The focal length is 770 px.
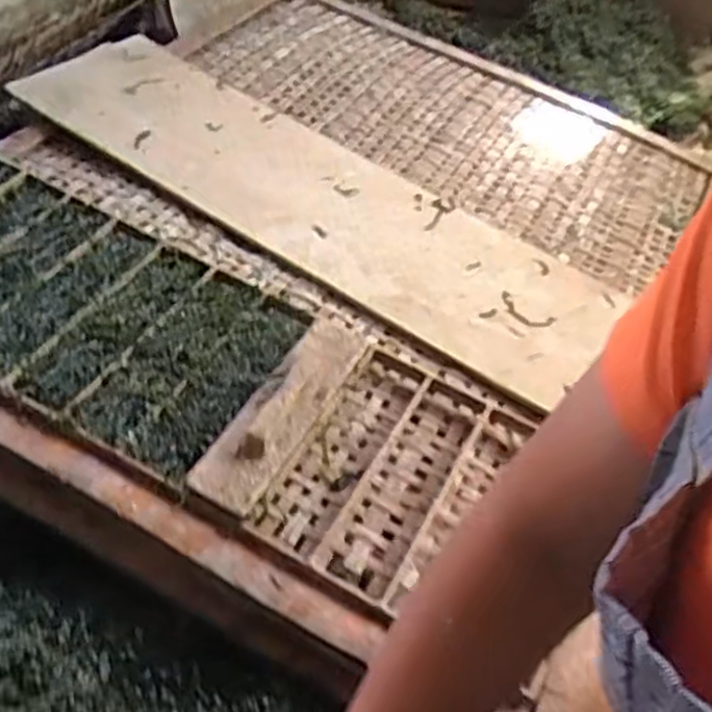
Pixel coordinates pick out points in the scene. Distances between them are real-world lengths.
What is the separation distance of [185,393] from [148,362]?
0.044 m

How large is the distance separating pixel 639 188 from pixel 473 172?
247 mm

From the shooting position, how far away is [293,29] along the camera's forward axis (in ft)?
3.986

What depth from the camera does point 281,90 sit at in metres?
1.090

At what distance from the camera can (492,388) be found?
757 millimetres

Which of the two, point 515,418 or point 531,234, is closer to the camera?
point 515,418

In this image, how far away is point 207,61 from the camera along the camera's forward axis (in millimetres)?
1090

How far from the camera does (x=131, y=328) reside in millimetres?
688

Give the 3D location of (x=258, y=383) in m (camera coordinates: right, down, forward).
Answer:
(-0.086, 0.024, 0.674)

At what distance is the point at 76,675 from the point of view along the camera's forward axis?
0.520 metres

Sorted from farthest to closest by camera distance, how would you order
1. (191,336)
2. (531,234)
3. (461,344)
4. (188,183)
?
(531,234) > (188,183) > (461,344) > (191,336)

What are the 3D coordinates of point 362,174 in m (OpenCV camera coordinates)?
(0.007, -0.228, 0.979)

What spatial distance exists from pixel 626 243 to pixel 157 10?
0.764 meters

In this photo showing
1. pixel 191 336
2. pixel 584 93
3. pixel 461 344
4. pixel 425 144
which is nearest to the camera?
pixel 191 336

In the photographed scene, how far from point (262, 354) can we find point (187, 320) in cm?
7.8

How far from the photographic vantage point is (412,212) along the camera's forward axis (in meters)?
0.932

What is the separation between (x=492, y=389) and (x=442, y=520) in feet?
0.582

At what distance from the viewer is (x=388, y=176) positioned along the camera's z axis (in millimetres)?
1004

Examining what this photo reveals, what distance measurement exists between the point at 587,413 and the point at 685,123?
1188mm

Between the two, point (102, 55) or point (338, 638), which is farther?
point (102, 55)

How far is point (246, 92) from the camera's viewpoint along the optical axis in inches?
41.72

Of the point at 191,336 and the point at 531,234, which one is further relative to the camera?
the point at 531,234

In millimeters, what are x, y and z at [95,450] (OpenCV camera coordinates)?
(-207, 75, 598)
